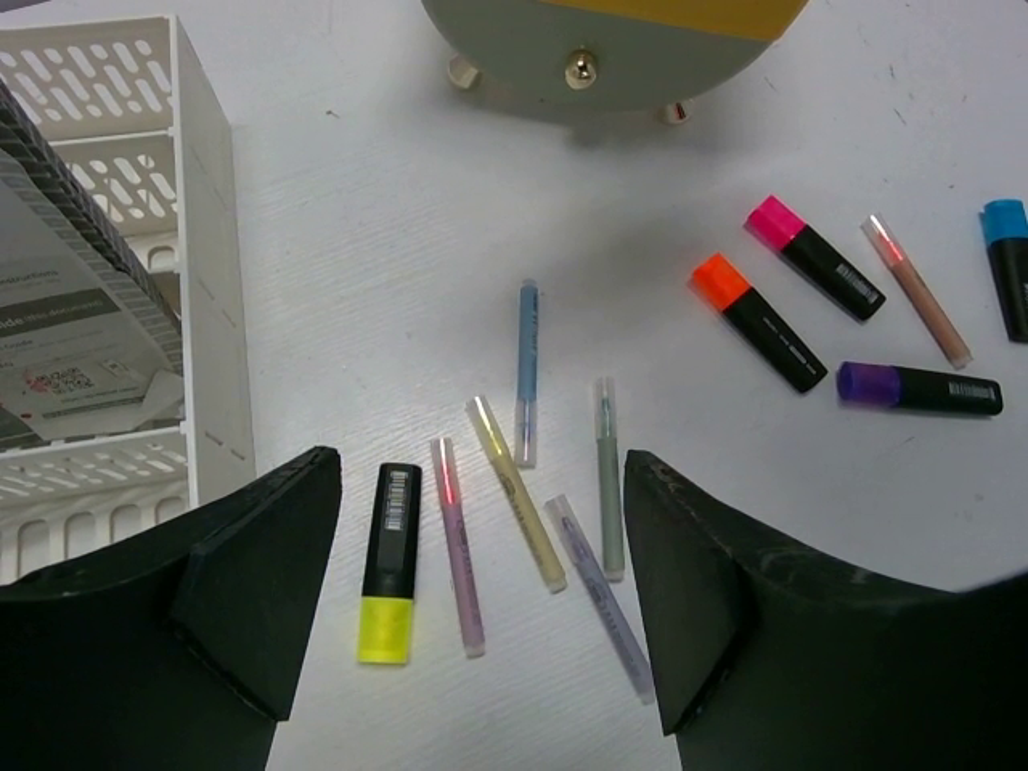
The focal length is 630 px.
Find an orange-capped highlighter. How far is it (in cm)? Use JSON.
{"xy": [718, 281], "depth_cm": 40.8}
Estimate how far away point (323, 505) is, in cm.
13.6
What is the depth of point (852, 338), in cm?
41.9
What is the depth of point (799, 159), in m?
0.463
